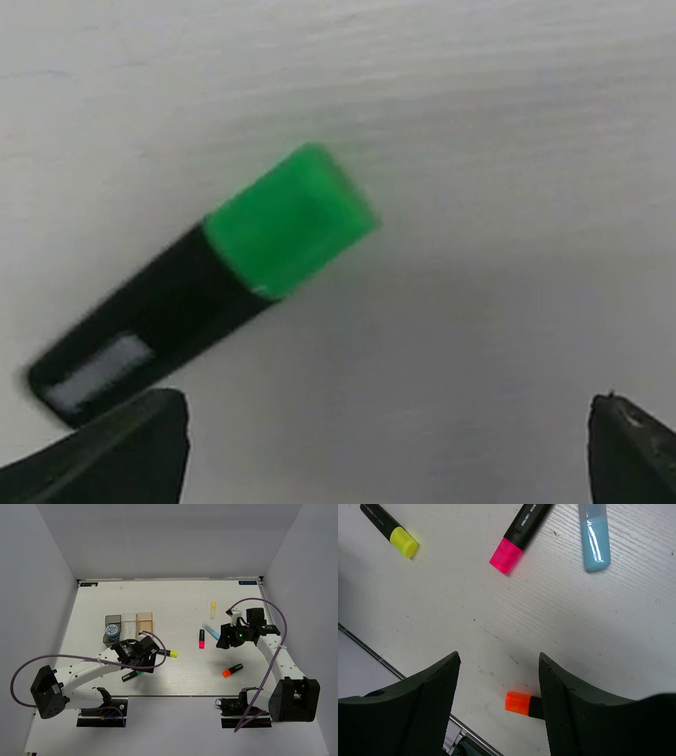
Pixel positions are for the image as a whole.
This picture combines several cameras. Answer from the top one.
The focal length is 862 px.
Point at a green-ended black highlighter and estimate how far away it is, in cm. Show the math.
Location: (202, 288)
Endpoints: (164, 250), (227, 336)
Size in pixels = √((227 - 164)² + (336 - 250)²) = 107 px
Real size ≈ 2.7 cm
Depth = focal length · real size / size in pixels = 862 · 2.7 / 107 = 21.8 cm
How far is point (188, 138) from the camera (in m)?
0.210
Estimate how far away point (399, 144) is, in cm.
20.9
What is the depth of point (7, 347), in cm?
23.7
